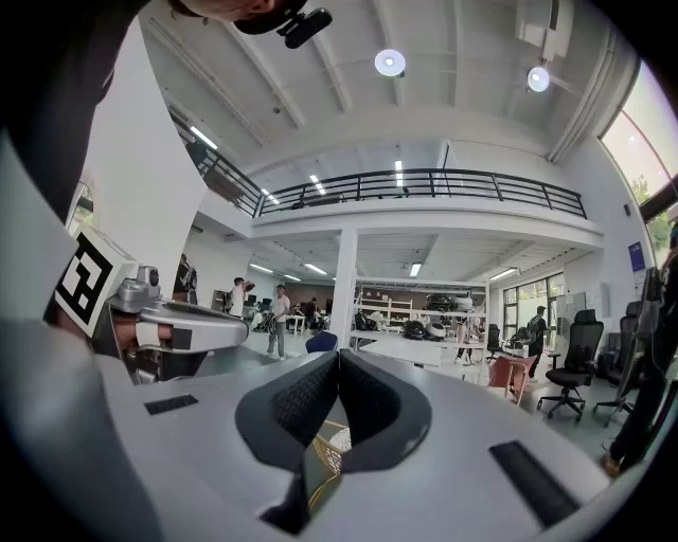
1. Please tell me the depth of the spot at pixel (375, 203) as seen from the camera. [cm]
212.3 centimeters.
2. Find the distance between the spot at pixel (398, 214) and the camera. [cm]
205.8 centimeters.
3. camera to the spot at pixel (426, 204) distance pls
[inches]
74.6 inches.
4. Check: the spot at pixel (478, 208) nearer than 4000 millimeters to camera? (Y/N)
Y.
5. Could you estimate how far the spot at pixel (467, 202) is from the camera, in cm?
170.6 centimeters.
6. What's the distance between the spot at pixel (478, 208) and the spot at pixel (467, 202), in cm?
15.7 centimeters.
